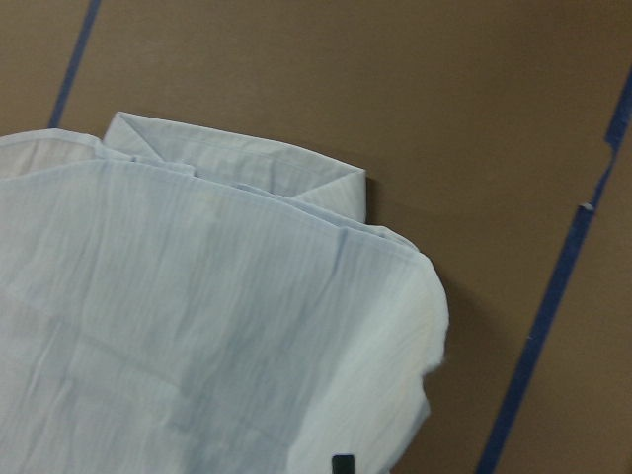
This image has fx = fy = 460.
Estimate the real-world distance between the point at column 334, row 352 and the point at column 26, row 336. 25.2 centimeters
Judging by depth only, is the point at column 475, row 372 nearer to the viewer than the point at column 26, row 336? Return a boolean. true
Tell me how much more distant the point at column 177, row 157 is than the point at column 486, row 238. 5.5 centimeters
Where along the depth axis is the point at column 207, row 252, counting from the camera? 33.5 centimeters
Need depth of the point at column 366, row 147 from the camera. 31.3 centimeters
